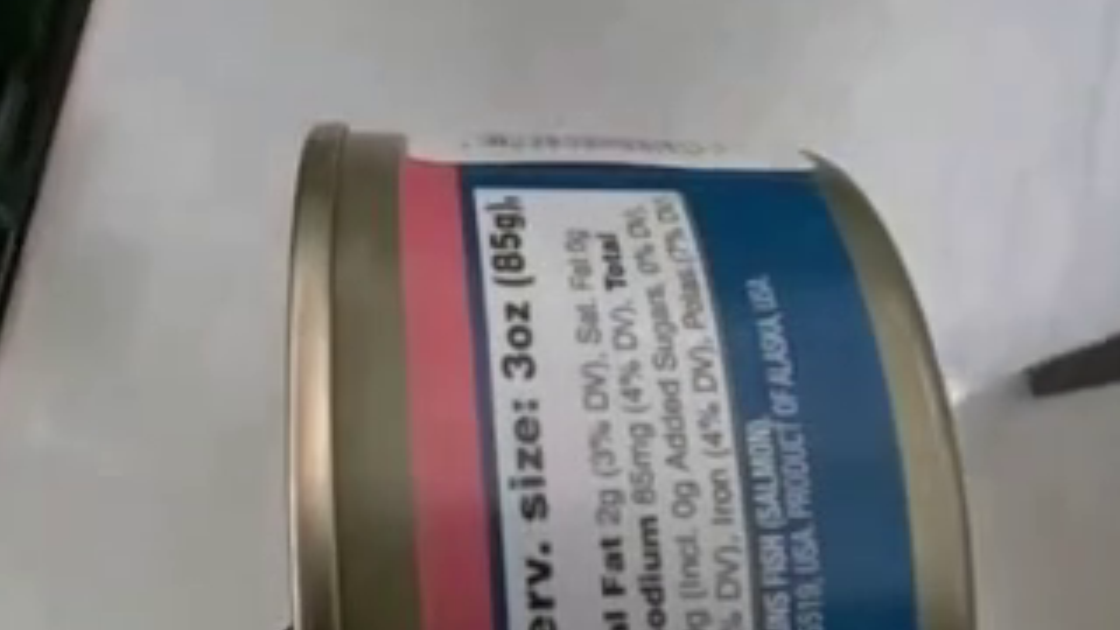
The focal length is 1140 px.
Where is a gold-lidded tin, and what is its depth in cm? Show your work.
Position in the image: (624, 491)
Edge pixels: (294, 593), (966, 567)
Size in the image = sqrt((966 - 294)**2 + (593 - 567)**2) = 673 px
Physical size ~ 4.6 cm
Depth = focal length * physical size / size in the image = 1140 * 4.6 / 673 = 7.8 cm
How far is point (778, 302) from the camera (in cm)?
8.2
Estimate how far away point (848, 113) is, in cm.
39.7
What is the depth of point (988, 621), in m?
0.376
